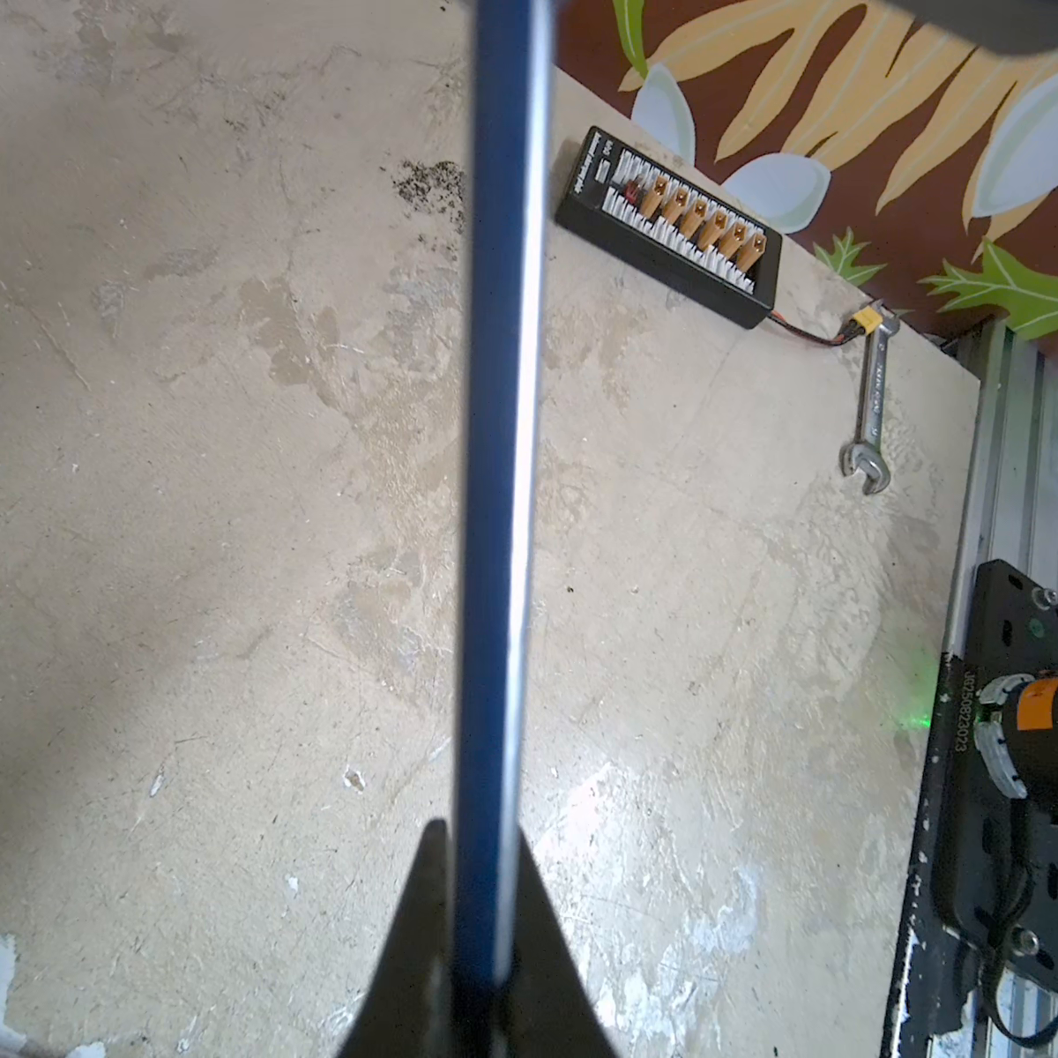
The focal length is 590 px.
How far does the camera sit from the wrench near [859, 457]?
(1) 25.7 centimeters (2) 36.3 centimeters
(2) 36.3 centimeters
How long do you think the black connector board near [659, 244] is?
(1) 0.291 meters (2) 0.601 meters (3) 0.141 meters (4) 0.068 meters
(3) 0.141 meters
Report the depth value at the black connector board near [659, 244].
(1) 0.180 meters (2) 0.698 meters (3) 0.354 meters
(3) 0.354 meters
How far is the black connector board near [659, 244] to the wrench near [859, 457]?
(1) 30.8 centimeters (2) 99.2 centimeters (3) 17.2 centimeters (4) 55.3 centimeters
(3) 17.2 centimeters
